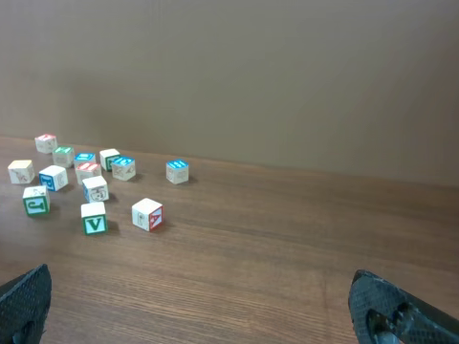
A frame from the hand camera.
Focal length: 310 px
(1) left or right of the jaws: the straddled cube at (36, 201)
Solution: Left.
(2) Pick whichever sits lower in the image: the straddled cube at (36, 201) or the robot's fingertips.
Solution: The robot's fingertips.
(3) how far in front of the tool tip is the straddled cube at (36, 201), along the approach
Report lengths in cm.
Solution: 29.9cm.
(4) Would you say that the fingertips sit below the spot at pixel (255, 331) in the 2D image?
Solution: No.
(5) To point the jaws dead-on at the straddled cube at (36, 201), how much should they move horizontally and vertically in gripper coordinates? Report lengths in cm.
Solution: Left by 22.9cm, down by 14.5cm.
